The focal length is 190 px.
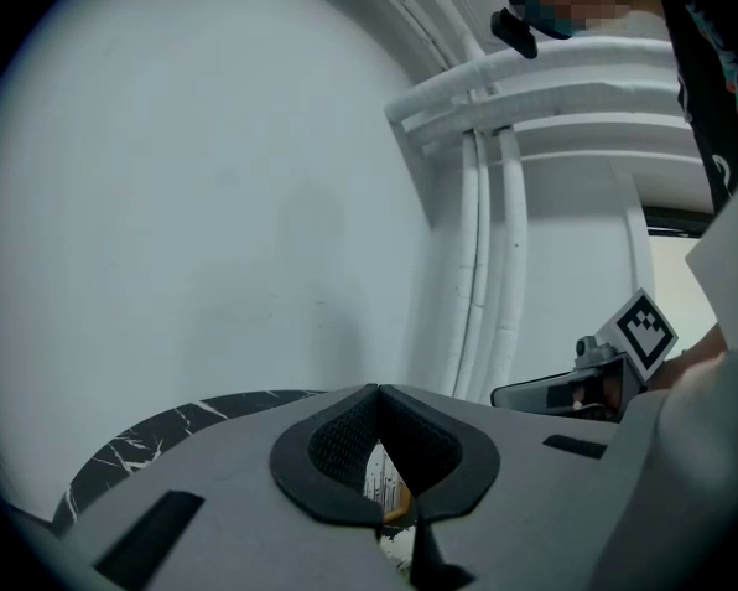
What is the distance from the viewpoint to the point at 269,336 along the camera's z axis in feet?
1.625

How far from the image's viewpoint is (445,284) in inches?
37.70

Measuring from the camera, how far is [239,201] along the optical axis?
410 mm

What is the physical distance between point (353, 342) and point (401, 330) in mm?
308

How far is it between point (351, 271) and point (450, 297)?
55.4 cm

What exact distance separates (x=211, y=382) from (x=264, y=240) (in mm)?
405

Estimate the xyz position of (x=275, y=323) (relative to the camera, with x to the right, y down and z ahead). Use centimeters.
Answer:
(-27.0, 8.3, 50.8)

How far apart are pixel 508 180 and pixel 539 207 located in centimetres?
26.3

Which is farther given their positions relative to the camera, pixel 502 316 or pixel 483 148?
pixel 483 148

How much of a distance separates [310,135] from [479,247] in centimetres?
75.2

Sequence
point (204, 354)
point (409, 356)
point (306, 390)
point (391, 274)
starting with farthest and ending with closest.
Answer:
1. point (409, 356)
2. point (391, 274)
3. point (306, 390)
4. point (204, 354)

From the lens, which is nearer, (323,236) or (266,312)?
(266,312)

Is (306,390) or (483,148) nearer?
(306,390)

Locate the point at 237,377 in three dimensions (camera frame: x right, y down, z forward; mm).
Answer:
(-360, 223, 428)

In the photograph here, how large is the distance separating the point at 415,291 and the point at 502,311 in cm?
46.7

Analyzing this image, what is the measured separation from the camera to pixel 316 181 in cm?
55.8

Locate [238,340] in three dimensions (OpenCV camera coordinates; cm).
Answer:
(-34.8, 11.9, 43.6)

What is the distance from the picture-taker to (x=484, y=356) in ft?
2.026

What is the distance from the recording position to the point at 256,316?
47.1cm

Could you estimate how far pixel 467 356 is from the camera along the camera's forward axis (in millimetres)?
641

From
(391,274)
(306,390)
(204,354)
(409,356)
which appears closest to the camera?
(204,354)

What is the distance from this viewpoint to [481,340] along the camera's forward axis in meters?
0.636

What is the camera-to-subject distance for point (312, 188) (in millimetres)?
552
